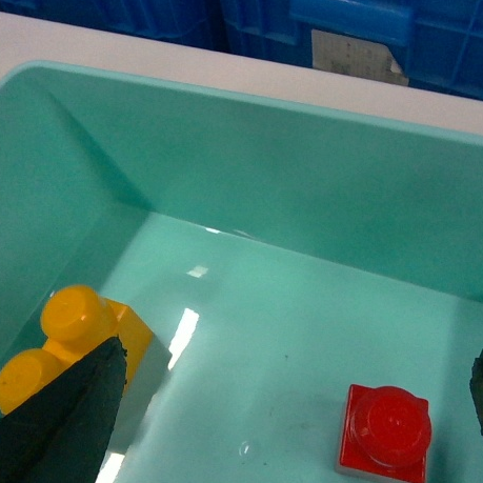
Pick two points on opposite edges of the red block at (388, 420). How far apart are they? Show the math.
Physical size ≈ 3.4 cm
Opposite edges: (381, 476), (393, 386)
Apparent size = sqrt((393 - 381)^2 + (476 - 386)^2) = 91 px
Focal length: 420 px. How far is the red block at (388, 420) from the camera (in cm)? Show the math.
Depth = focal length * physical size / apparent size = 420 * 3.4 / 91 = 15.7 cm
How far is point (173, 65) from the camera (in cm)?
36.3
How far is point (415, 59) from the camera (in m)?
0.353
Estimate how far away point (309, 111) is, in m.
0.166
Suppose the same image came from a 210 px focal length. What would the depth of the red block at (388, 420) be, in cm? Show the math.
Depth = focal length * physical size / apparent size = 210 * 3.4 / 91 = 7.8 cm
